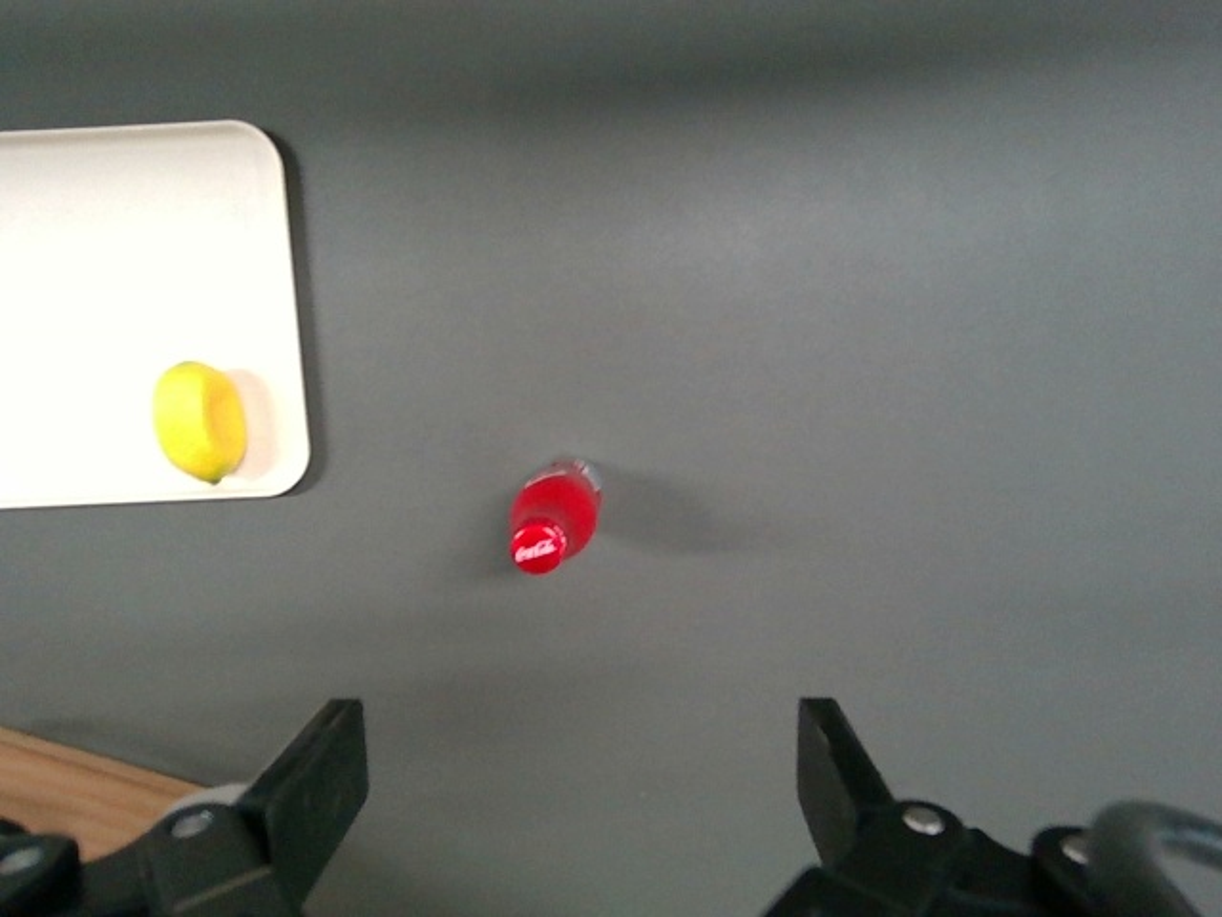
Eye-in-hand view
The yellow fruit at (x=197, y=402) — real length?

Measured along its longest side, the yellow fruit at (x=197, y=402) is about 7.9 cm.

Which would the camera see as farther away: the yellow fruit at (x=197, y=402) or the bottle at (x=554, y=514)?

Checking the yellow fruit at (x=197, y=402) against the bottle at (x=554, y=514), the farther from the camera turns out to be the yellow fruit.

